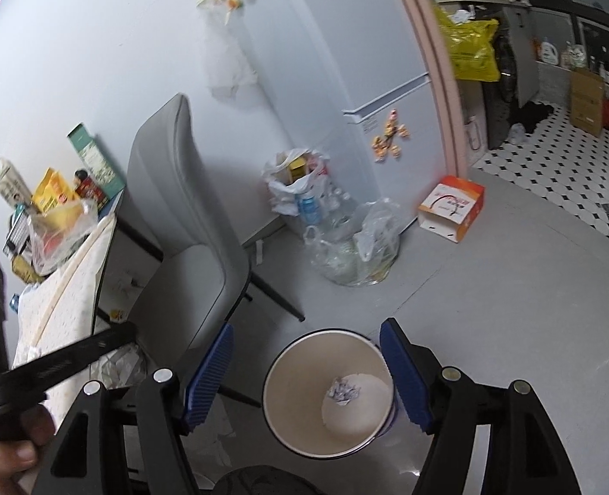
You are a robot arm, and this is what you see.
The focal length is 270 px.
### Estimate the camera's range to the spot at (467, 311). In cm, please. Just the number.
75.2

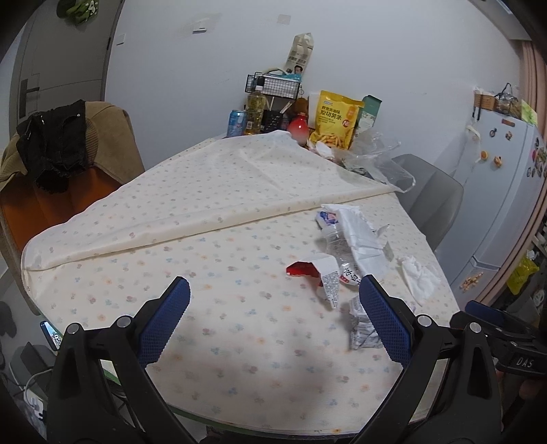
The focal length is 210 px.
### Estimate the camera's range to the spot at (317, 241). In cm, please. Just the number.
33.0

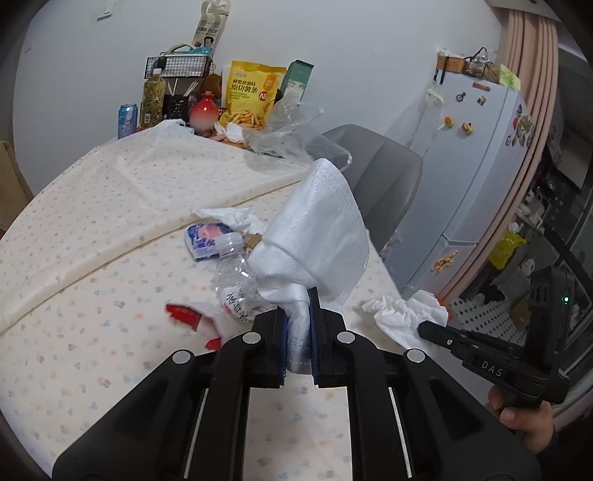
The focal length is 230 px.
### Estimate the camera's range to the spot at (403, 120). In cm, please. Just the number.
105.9

